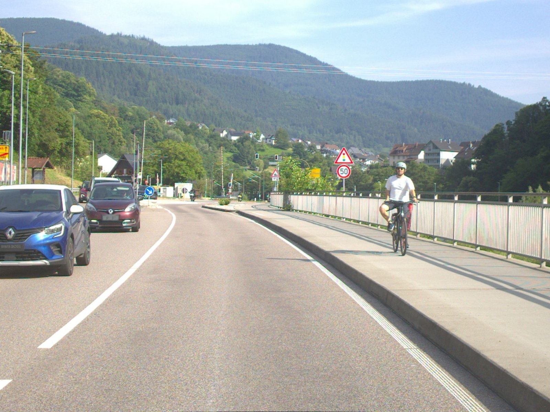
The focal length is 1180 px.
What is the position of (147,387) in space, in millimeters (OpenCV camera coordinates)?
(-967, 1363, 8918)

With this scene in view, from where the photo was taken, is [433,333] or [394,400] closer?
[394,400]

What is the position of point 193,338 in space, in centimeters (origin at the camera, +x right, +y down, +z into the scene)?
(-82, 132, 1181)

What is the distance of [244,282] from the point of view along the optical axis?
61.1 feet

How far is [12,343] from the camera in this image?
11316mm

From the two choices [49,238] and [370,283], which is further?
[49,238]

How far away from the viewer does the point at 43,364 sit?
9.89 m

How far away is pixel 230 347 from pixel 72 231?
941cm

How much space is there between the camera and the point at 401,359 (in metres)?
10.4

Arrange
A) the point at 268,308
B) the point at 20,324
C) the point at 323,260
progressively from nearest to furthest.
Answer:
the point at 20,324, the point at 268,308, the point at 323,260

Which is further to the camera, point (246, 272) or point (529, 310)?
point (246, 272)

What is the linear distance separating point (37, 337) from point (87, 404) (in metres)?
3.70

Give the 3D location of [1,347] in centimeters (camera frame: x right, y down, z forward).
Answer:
(-256, 132, 1105)

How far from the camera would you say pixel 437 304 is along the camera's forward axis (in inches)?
524

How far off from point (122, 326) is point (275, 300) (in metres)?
3.44

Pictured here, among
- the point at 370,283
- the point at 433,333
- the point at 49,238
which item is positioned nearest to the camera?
the point at 433,333

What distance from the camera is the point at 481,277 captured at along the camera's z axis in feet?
56.3

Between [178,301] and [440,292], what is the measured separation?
344cm

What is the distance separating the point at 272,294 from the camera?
16.6m

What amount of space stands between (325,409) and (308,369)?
180 cm

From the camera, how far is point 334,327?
41.7 feet

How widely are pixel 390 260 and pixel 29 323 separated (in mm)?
9354

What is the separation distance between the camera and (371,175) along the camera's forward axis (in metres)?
49.7
